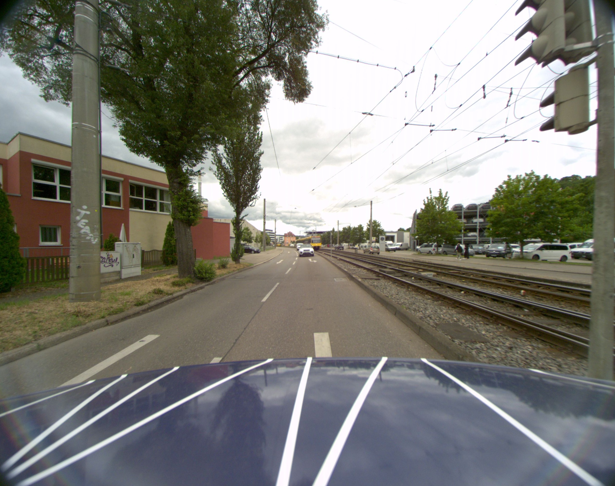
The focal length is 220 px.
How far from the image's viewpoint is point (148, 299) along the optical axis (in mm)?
6505

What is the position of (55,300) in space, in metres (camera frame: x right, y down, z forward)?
(-6.75, 1.54, 5.98)

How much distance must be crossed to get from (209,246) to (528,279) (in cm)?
2161

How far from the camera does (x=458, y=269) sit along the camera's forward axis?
13.2 metres

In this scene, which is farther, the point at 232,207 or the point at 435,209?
the point at 435,209

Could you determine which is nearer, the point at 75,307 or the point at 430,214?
the point at 75,307

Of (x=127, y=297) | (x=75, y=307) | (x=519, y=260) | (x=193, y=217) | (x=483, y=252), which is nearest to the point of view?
(x=75, y=307)

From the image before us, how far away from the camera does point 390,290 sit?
7794 millimetres

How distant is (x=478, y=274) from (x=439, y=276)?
2281mm

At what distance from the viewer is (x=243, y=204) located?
15.6m

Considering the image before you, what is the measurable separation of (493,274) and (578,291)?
341 centimetres

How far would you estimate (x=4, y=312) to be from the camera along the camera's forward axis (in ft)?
15.5

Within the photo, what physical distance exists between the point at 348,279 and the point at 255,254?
24.7 metres

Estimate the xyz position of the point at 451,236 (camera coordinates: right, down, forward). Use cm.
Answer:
(2055, -85, 3154)

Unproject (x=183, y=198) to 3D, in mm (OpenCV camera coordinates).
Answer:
(-4788, -1715, 8633)

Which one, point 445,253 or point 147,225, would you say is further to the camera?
point 445,253

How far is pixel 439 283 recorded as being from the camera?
9.50m

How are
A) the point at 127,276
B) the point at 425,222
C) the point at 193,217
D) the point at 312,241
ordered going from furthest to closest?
the point at 312,241 → the point at 425,222 → the point at 127,276 → the point at 193,217

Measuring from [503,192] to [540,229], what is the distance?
15.2ft

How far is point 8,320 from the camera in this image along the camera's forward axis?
14.6 ft

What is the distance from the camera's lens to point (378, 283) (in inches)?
355

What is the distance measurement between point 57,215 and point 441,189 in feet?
130

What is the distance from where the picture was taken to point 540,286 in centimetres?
853
